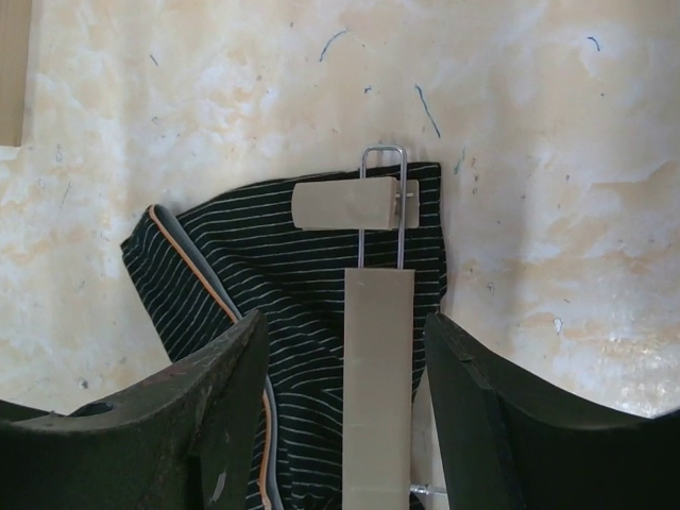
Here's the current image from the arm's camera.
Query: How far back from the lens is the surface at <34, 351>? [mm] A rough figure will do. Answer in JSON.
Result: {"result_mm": 318}
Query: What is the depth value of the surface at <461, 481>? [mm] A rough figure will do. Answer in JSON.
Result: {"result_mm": 100}
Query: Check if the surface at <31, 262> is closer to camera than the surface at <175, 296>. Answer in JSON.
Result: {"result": false}
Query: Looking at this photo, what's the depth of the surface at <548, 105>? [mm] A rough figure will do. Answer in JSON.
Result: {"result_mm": 174}
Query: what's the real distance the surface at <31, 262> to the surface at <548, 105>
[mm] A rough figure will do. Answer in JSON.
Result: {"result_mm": 319}
